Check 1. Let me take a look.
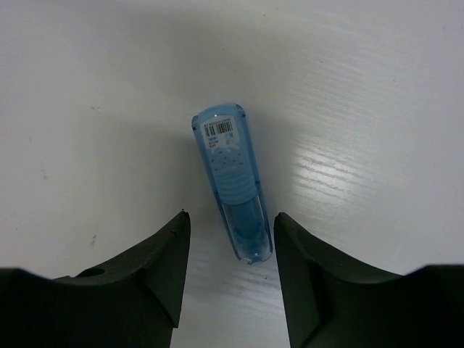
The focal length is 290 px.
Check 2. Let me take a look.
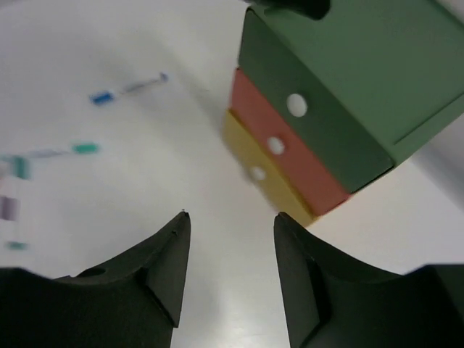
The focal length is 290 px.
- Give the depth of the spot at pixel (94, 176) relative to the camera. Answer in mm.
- Approximately 389 millimeters.
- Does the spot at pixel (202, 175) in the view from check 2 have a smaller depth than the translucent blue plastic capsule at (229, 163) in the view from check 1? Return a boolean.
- False
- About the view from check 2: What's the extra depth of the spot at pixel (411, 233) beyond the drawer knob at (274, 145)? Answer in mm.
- Approximately 106 millimeters.
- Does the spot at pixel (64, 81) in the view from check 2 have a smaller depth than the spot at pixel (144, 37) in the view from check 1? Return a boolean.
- False
